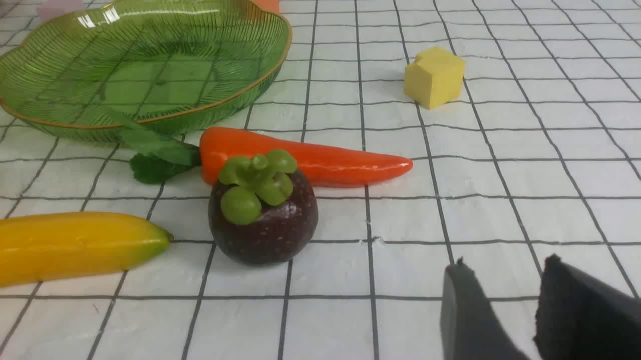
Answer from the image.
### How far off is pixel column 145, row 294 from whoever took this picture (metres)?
0.269 metres

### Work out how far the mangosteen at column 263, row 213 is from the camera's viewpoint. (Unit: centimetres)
24.7 centimetres

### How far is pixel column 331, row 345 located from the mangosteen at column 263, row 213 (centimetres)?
8.0 centimetres

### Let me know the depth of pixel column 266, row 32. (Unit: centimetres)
46.7 centimetres

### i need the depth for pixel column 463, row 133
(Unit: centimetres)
38.0 centimetres

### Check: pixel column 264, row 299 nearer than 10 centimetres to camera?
Nope

